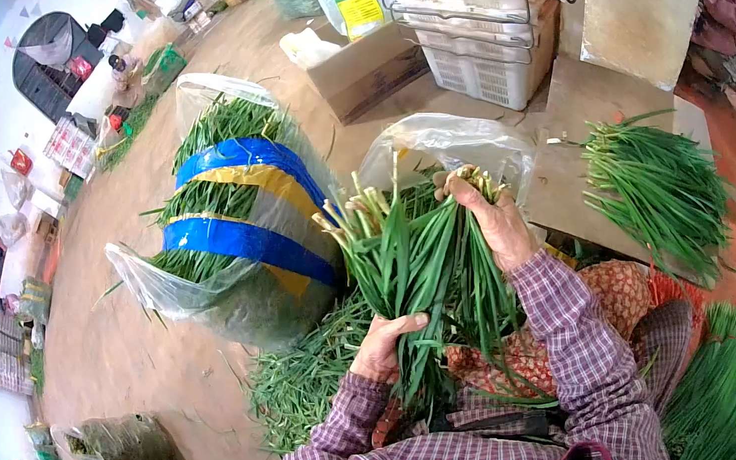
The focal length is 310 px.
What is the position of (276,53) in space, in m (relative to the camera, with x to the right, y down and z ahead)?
(-0.664, -1.241, 1.852)

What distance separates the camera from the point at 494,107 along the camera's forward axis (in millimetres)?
984

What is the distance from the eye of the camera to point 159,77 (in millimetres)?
2551

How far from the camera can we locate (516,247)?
0.900 feet

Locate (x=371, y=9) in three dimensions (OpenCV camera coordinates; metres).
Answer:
(0.009, -0.878, 0.998)

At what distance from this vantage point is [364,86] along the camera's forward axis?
44.45 inches

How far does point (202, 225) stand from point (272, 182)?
16.1 centimetres

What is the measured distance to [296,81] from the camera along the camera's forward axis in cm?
155.7

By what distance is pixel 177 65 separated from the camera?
106.93 inches

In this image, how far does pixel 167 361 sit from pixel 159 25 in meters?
5.249

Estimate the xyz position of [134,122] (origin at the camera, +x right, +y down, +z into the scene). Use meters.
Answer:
(-2.683, -1.184, 2.589)

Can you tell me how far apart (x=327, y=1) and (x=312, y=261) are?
1.039m

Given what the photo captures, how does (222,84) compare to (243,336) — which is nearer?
(222,84)

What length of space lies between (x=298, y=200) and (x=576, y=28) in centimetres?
108.7

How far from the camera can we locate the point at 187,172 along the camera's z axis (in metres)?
0.596

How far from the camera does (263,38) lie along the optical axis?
211.8 cm

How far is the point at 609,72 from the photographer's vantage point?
0.453m

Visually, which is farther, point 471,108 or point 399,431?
point 471,108

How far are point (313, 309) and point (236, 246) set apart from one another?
29.4 cm

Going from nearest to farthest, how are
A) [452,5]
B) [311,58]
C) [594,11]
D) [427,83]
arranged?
1. [594,11]
2. [452,5]
3. [311,58]
4. [427,83]

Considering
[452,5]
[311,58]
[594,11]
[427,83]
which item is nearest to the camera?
[594,11]

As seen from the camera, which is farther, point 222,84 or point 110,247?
point 222,84

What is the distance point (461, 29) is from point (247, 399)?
138.5 cm
